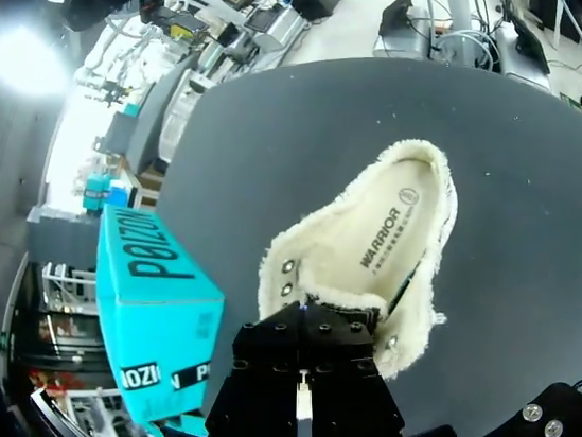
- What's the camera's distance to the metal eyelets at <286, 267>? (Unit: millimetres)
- 135 mm
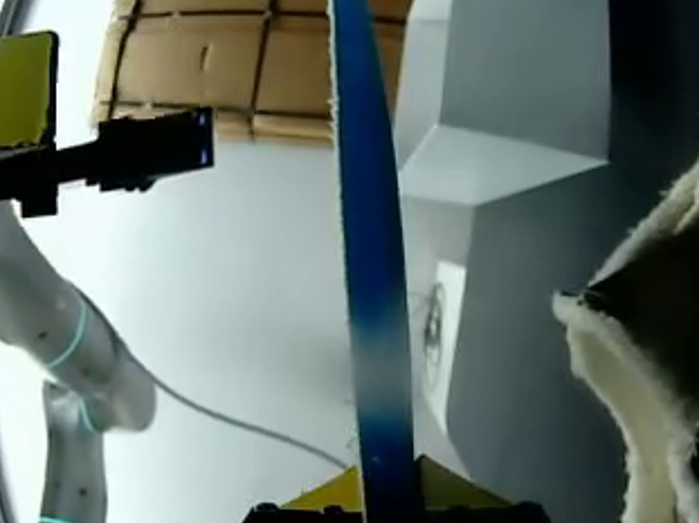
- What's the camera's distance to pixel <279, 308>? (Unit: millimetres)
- 1544 mm
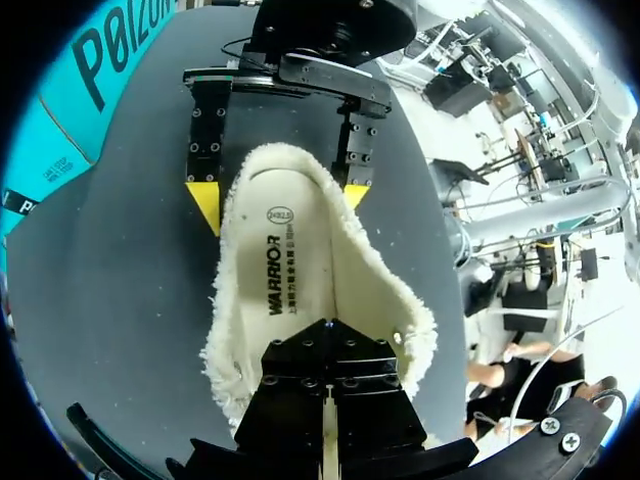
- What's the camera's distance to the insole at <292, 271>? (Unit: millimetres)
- 137 mm
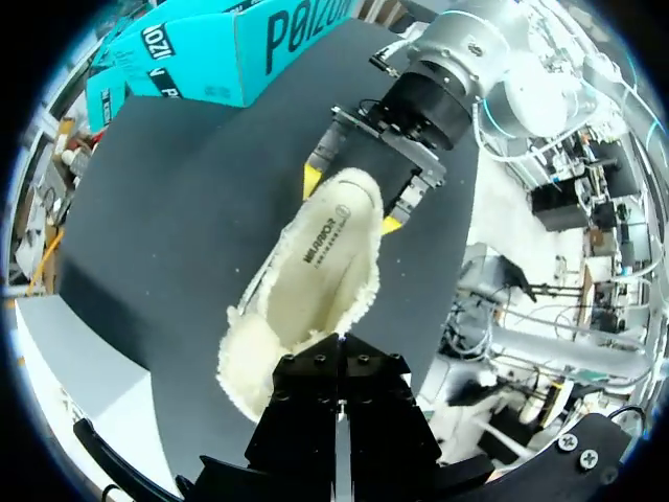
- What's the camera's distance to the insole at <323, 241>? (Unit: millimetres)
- 218 mm
